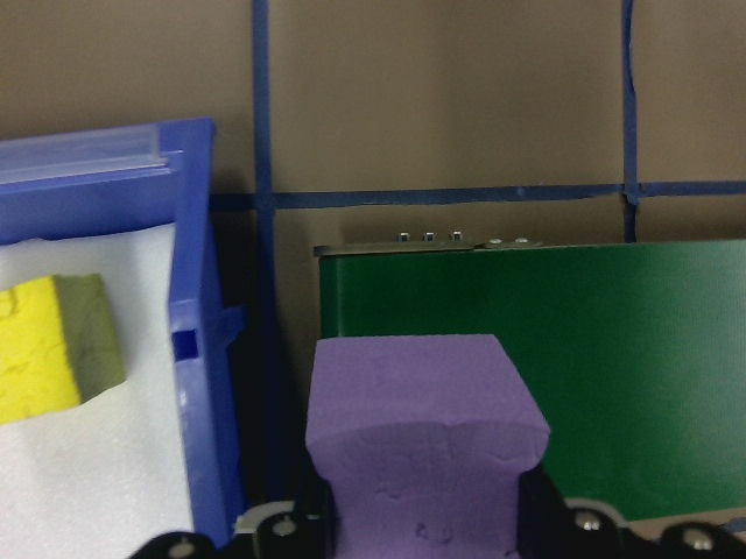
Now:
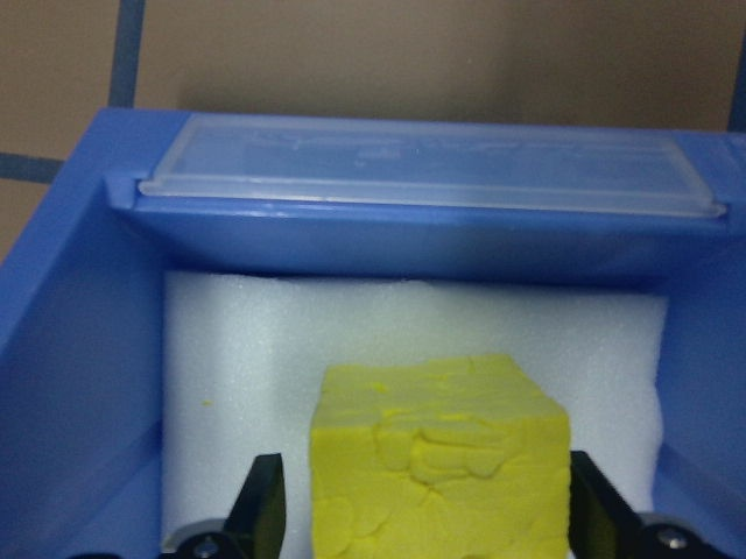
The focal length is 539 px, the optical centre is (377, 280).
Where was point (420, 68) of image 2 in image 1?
[46, 106]
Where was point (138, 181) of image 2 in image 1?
out of view
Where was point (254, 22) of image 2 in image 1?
out of view
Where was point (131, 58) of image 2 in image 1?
out of view
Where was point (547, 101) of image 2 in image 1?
[136, 116]
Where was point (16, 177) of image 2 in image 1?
out of view
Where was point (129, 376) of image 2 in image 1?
out of view
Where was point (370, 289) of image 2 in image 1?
[8, 247]
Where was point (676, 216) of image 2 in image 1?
[141, 167]
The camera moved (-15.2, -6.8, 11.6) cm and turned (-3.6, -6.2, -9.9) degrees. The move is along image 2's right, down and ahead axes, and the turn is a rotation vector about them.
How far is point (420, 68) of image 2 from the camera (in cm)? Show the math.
In image 1: (46, 106)
Lens distortion: small
With the camera's turn undone = (46, 106) rotated by (3.6, 6.2, 9.9) degrees = (150, 30)
Parallax in x = 150 − 420 = -270 px
Pixels from centre = 150 − 377 = -227 px
Depth = (focal length × move right − pixels from centre × move ahead) ÷ parallax = (539 × (-15.2) − (-227) × 11.6) ÷ (-270) = (-8192.8 − (-2633.2)) ÷ (-270) = -5559.6 ÷ (-270) = 20.6 cm
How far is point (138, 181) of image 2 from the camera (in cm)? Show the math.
In image 1: out of view, so can't triangulate
Estimated depth ≈ 14.4 cm
